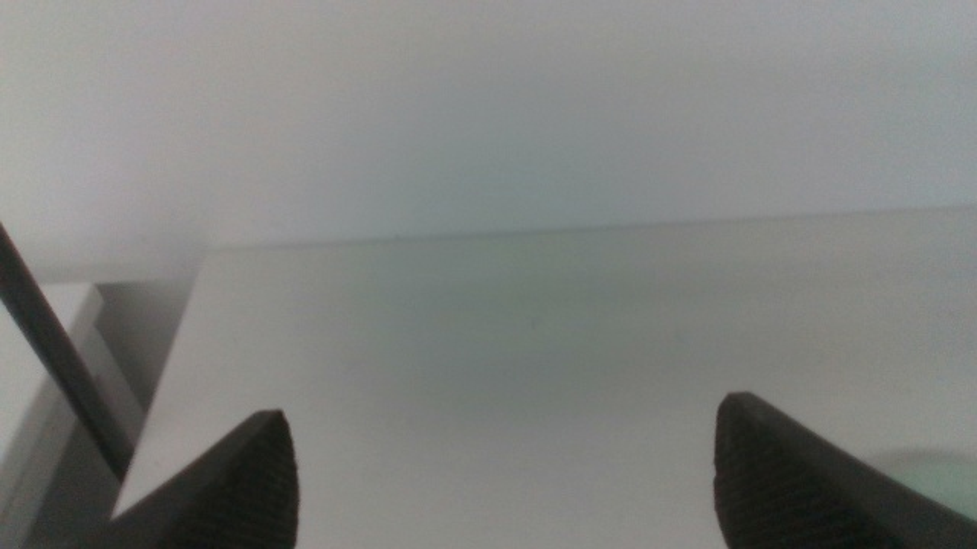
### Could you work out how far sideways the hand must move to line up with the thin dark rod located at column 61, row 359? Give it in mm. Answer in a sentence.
To be in line with the thin dark rod located at column 61, row 359, the fingertips should slide 254 mm left.

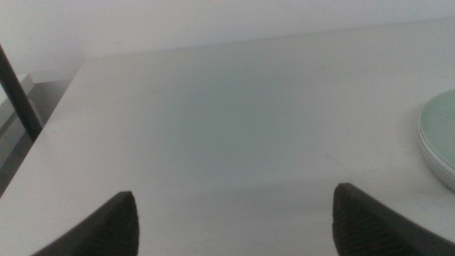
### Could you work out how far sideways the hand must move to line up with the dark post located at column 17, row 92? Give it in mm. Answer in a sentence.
To be in line with the dark post located at column 17, row 92, the fingertips should slide 244 mm left.

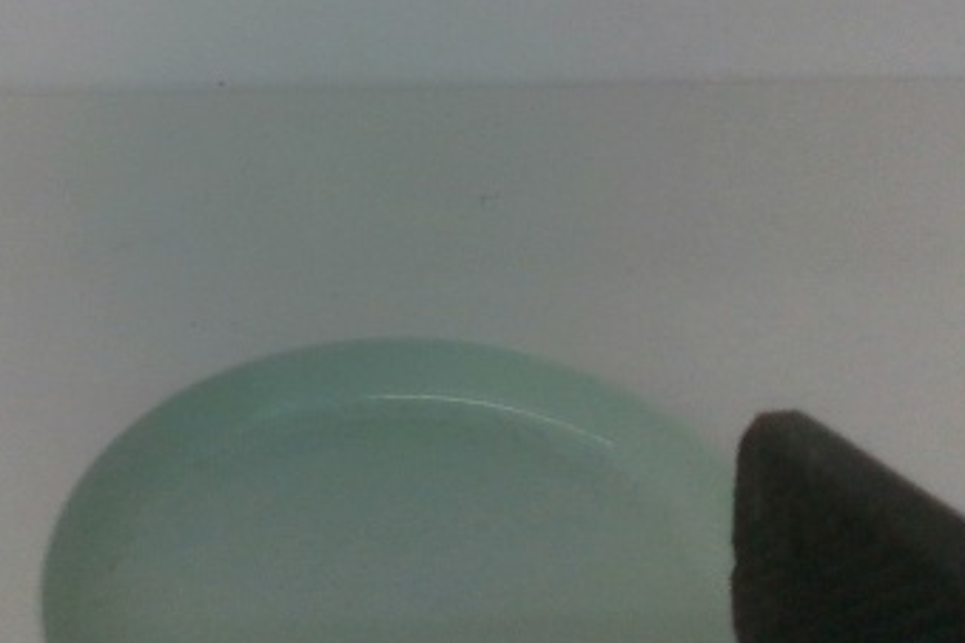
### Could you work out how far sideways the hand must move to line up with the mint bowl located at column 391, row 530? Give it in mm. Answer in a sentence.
To be in line with the mint bowl located at column 391, row 530, the fingertips should slide 15 mm right.

